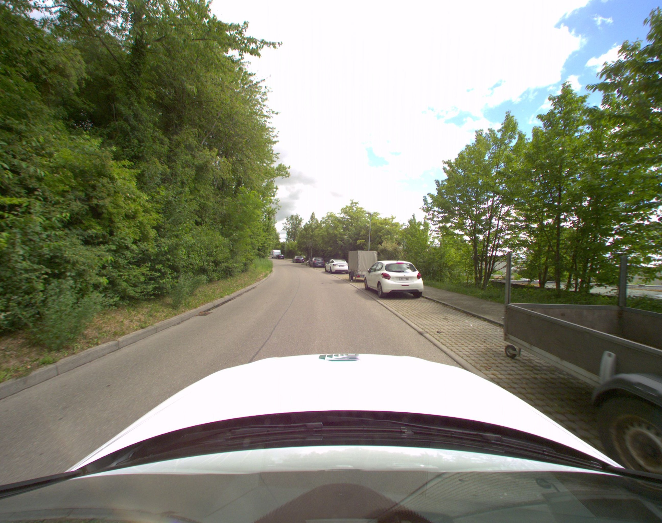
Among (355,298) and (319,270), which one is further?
(319,270)

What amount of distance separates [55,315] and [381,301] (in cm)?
769

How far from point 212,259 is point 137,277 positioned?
15.5ft

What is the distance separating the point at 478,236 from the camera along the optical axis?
41.5ft

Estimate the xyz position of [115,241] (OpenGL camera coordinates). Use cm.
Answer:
(-475, 38, -533)

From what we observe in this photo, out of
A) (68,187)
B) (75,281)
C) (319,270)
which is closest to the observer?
(75,281)

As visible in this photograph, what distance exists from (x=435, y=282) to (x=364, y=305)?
9.52m

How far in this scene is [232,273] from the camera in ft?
44.2

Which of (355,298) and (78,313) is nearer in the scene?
(78,313)

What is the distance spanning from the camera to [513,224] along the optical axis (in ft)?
34.8

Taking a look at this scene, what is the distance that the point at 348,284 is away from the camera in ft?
49.6

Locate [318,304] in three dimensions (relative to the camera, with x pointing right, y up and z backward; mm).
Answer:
(-594, -1535, -8678)

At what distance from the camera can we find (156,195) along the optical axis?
6.59 m

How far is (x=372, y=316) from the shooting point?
22.1ft

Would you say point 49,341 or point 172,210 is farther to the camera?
point 172,210

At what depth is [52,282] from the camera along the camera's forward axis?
13.4 ft

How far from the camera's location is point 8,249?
3.07 m

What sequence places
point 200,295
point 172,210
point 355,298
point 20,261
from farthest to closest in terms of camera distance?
point 355,298 → point 200,295 → point 172,210 → point 20,261

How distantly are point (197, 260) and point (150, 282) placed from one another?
162cm

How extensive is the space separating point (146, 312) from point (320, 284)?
9.92 metres

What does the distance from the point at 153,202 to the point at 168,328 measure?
326cm

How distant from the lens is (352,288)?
13090 millimetres

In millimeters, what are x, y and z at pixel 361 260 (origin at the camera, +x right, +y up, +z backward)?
(1656, -17, -15881)
